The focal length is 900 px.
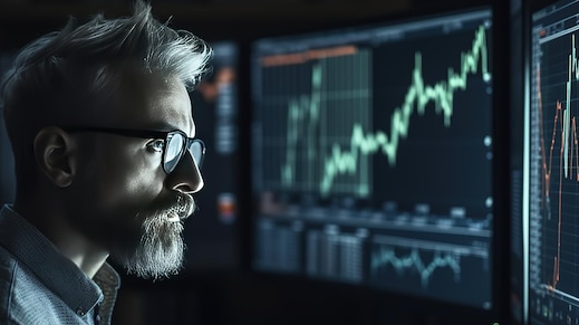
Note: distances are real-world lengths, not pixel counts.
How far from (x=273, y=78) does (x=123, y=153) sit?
667 millimetres

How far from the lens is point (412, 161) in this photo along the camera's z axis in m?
1.39

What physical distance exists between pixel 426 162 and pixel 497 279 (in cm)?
22

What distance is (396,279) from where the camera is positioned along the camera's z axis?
56.3 inches

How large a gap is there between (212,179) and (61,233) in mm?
915

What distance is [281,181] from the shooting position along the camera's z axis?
5.37ft

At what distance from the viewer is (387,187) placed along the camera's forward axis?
1439 millimetres

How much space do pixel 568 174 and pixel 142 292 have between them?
1.06m

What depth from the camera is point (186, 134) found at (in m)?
1.06

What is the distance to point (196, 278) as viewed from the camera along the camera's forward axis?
1.87 meters

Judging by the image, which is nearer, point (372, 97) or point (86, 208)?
point (86, 208)

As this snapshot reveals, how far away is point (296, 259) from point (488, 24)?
579 mm

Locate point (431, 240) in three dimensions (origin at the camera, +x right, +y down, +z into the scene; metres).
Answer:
(0.21, 0.12, 1.36)

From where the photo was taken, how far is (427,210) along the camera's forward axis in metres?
1.36

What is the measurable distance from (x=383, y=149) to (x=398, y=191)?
0.07 m

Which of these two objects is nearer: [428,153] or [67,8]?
[428,153]

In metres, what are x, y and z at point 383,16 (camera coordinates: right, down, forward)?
(0.15, -0.23, 1.42)

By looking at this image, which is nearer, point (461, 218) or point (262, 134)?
point (461, 218)

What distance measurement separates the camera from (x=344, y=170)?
1.51m

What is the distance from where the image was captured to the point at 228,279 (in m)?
1.93

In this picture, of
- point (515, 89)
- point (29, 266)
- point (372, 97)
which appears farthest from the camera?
point (372, 97)

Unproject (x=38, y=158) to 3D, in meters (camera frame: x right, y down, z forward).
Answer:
(-0.27, 0.00, 0.99)

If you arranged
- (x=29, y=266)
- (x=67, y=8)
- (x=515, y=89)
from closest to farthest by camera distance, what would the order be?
(x=29, y=266) → (x=515, y=89) → (x=67, y=8)
